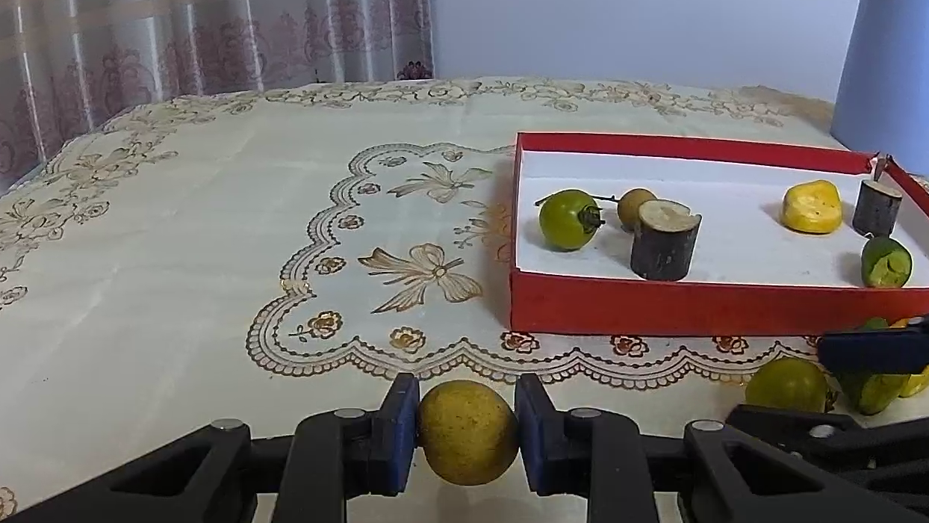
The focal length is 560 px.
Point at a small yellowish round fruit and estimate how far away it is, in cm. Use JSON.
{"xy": [467, 434], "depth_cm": 12.1}
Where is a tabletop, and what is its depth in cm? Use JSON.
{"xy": [172, 242], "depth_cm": 34.3}
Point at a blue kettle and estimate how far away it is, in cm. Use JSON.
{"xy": [915, 62], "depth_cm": 40.0}
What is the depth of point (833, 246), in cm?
31.8
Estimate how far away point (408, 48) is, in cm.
135.4
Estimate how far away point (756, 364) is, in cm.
23.7
